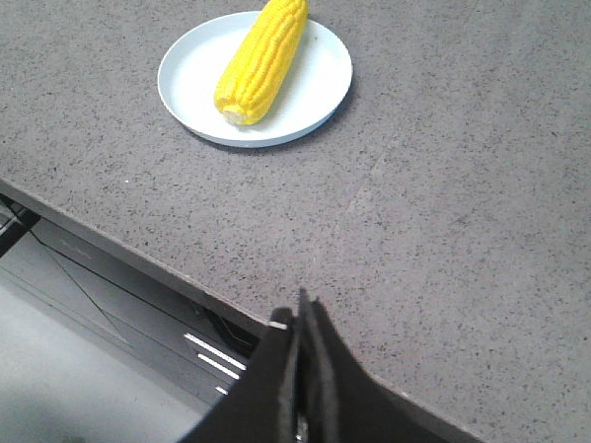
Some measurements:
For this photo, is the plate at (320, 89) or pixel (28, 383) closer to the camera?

plate at (320, 89)

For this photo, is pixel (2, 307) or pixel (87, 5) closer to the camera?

pixel (87, 5)

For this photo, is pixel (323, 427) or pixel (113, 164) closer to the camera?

pixel (323, 427)

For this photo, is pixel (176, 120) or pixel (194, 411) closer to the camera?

pixel (176, 120)

